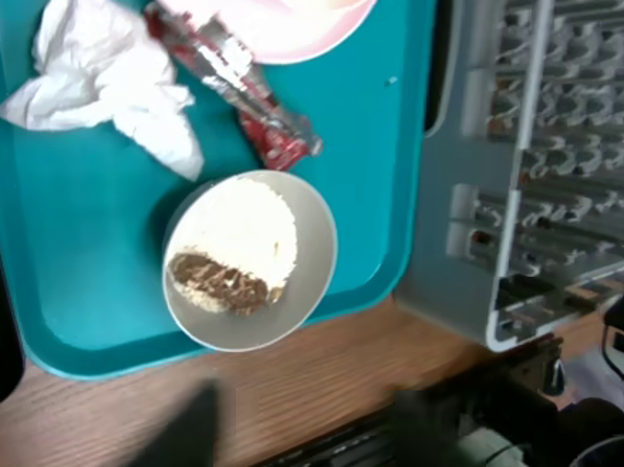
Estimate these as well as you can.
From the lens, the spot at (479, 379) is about 0.512 metres away.
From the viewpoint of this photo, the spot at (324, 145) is 0.348 metres away.
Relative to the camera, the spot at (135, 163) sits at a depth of 0.277 metres.
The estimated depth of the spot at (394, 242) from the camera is 0.408 metres.
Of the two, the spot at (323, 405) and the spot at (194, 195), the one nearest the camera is the spot at (194, 195).
